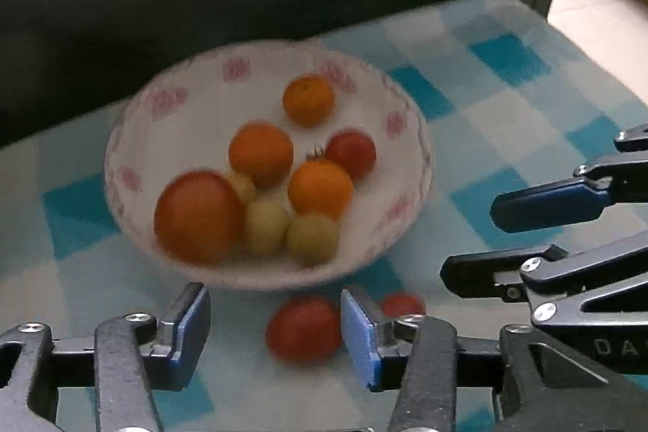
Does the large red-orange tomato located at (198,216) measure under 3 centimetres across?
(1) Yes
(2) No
2
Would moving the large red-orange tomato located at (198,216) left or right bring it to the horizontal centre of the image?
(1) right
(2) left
1
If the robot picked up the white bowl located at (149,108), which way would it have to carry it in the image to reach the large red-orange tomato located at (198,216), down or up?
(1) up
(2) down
2
